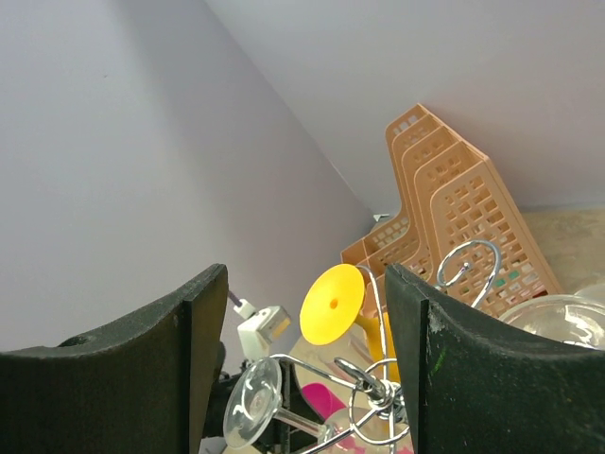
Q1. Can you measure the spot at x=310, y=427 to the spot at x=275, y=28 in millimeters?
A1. roughly 756 millimetres

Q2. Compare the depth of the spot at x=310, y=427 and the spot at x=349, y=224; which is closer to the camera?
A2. the spot at x=310, y=427

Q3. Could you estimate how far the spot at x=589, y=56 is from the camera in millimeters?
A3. roughly 501 millimetres

